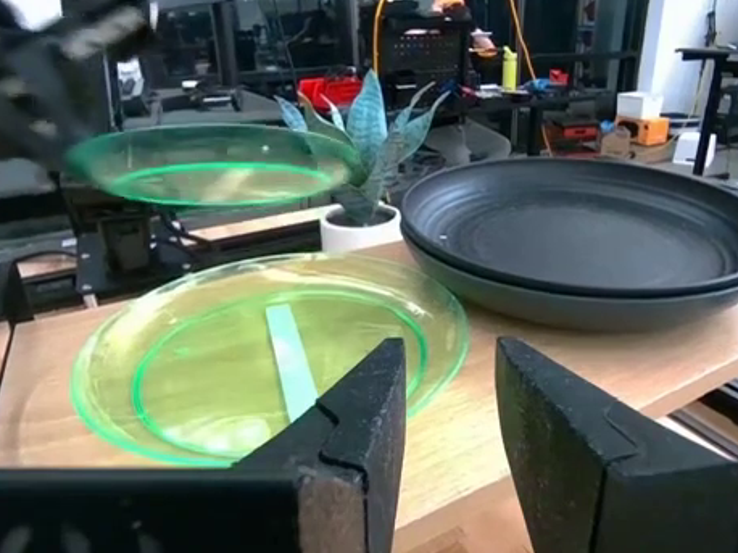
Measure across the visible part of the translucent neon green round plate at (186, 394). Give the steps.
Real size ~ 16.7 cm
Edge pixels: (76, 407), (457, 301)
Size in the image = sqrt((457 - 76)**2 + (407 - 301)**2) = 395 px
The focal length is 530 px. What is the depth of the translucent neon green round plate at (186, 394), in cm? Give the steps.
Distance from the camera = focal length * real size / size in the image = 530 * 16.7 / 395 = 22.4 cm
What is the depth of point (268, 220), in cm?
81.5
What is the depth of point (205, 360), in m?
0.23
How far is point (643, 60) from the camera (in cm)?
405.9
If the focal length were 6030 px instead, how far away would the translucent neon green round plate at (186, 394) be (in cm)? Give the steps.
Distance from the camera = focal length * real size / size in the image = 6030 * 16.7 / 395 = 254.9 cm
